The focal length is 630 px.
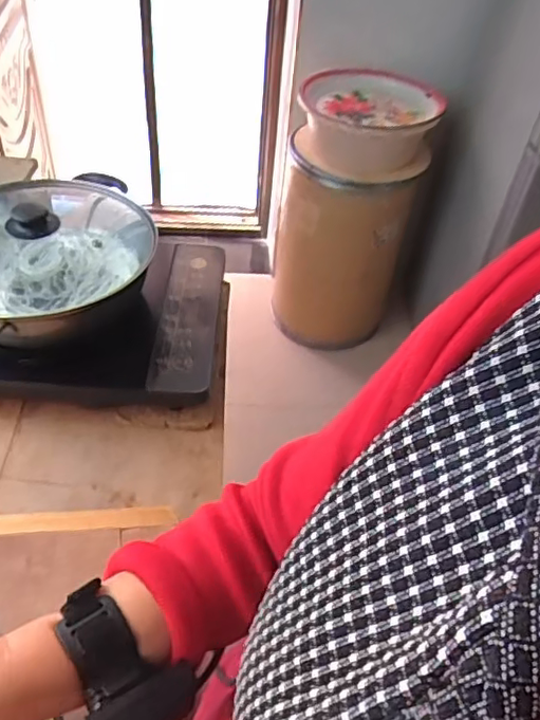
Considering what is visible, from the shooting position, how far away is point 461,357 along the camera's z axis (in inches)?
10.17

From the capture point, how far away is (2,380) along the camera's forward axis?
0.685 m

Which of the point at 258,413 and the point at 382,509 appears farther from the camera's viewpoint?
the point at 258,413

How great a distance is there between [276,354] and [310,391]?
0.189 meters

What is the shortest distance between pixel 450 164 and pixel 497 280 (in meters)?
1.752

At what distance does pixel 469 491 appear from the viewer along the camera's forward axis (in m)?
0.217

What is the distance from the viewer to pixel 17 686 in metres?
0.339

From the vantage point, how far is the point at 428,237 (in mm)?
1941

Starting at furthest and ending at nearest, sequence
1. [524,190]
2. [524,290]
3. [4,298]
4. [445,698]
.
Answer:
[524,190]
[4,298]
[524,290]
[445,698]

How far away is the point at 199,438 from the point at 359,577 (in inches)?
19.68

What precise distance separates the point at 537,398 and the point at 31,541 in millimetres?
502

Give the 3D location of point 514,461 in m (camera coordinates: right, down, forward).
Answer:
(0.081, 0.034, 0.210)

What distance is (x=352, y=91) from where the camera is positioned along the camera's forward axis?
173.6cm

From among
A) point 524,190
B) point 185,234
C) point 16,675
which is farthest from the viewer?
point 185,234

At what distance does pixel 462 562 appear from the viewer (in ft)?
0.692

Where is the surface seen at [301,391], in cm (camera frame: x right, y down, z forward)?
(9.2, 9.2, 182.8)

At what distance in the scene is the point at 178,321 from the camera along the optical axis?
0.771 meters

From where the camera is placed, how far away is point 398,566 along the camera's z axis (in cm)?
22.7

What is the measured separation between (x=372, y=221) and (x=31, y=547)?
133.9 cm

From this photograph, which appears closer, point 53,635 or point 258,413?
point 53,635

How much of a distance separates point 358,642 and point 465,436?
85 millimetres

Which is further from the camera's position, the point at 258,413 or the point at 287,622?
the point at 258,413

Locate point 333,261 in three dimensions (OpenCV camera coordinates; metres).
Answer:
(0.181, -0.281, 1.807)
